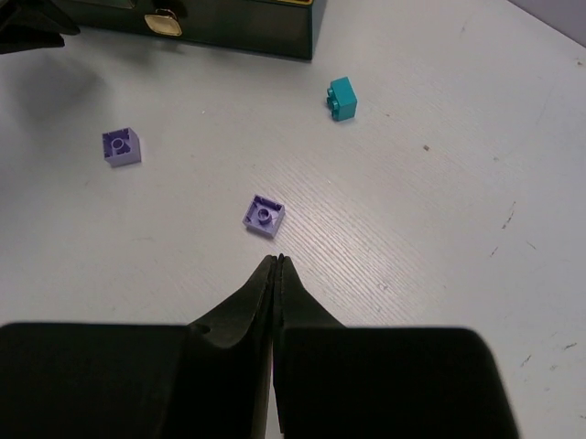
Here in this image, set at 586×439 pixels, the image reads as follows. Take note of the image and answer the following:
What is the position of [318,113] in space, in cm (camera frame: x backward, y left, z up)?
(-40.3, -2.8, 12.5)

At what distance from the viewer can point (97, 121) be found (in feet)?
1.367

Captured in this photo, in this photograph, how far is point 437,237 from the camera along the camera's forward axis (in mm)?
363

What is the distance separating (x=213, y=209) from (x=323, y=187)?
119 millimetres

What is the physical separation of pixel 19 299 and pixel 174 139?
0.234 m

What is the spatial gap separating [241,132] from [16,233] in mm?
271

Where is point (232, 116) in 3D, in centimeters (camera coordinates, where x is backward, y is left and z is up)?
(-40.8, 7.0, 12.4)

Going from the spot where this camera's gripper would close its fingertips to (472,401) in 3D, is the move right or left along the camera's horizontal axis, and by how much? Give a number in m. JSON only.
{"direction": "right", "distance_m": 0.021}

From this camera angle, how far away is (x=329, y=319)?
8.8 centimetres

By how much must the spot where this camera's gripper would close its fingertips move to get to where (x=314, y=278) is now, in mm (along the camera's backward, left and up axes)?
(-210, -27, -37)

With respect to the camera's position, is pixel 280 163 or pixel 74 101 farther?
pixel 74 101

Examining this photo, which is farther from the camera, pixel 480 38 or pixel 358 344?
pixel 480 38

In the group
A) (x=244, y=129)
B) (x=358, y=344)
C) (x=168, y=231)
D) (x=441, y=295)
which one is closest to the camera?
(x=358, y=344)

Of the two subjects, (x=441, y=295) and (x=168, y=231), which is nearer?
(x=441, y=295)

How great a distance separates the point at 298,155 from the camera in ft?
1.288

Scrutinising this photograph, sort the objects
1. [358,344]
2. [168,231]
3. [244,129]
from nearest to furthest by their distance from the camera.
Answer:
1. [358,344]
2. [168,231]
3. [244,129]

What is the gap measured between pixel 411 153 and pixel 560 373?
0.829 ft

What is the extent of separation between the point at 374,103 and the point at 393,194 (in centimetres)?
10.8

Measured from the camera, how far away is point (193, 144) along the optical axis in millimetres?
402

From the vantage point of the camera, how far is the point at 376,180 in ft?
1.249

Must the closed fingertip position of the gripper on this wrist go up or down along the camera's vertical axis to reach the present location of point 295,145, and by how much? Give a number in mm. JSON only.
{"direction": "up", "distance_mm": 104}

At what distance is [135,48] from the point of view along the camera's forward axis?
43.9 cm

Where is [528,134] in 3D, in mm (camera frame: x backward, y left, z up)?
(-385, -255, 98)

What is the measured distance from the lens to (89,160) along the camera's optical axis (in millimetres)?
405

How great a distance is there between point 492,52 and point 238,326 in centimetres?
46.7

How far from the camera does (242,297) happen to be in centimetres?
10.0

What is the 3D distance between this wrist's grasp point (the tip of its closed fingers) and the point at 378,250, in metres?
0.233
